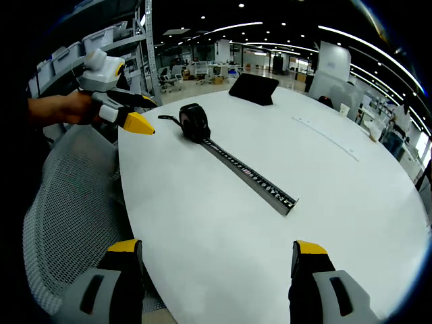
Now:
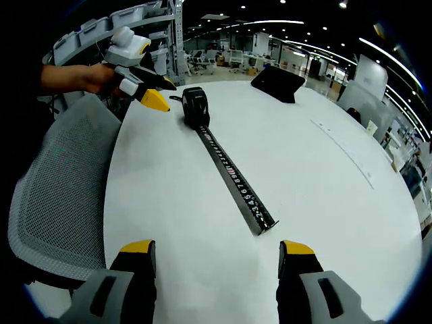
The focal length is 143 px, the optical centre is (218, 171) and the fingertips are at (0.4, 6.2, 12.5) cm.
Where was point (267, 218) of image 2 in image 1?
[289, 199]
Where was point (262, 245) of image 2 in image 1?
[292, 222]
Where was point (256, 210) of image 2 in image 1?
[278, 196]
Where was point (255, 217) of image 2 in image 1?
[280, 201]
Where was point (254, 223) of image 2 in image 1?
[281, 207]
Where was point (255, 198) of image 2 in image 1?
[274, 187]
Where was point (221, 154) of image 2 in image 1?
[233, 160]
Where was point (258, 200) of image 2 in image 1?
[277, 189]
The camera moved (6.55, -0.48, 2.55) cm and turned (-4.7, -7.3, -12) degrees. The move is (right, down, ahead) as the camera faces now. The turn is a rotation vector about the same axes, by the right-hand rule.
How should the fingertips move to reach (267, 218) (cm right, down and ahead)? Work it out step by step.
In image 1: (289, 199)
Lens distortion: too large to triangulate
Estimated depth ≈ 16.8 cm
Right of the camera ≈ 6.3 cm
Down from the camera ≈ 6.0 cm
Offset = (right, down, depth) - fingertips = (6.3, 6.0, 16.8) - (0.4, 6.2, 12.5) = (5.9, -0.2, 4.3) cm
Would the fingertips close on that exact spot? no
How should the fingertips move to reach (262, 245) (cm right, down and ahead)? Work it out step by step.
In image 1: (292, 222)
Lens distortion: too large to triangulate
Estimated depth ≈ 15.9 cm
Right of the camera ≈ 5.7 cm
Down from the camera ≈ 9.5 cm
Offset = (right, down, depth) - fingertips = (5.7, 9.5, 15.9) - (0.4, 6.2, 12.5) = (5.3, 3.3, 3.4) cm
Would the fingertips close on that exact spot? no
